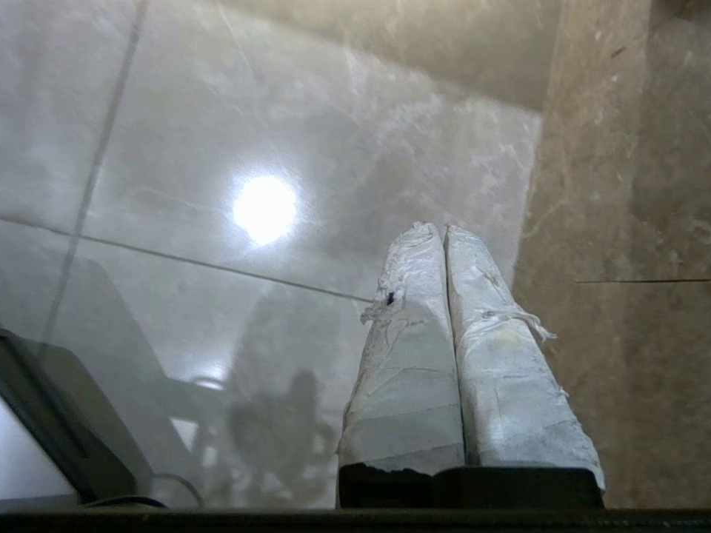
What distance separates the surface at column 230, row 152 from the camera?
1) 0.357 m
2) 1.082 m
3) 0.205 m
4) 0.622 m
4) 0.622 m
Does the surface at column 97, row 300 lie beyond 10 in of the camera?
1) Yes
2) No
1) Yes
